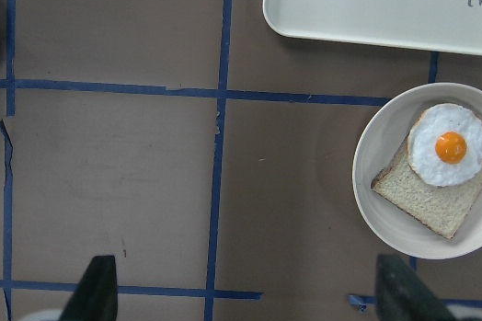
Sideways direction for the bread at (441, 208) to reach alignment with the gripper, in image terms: left.
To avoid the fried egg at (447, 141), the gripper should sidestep left.
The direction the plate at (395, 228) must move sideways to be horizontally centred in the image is left.
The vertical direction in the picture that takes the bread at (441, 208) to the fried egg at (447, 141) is up.
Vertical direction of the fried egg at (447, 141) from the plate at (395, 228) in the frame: up
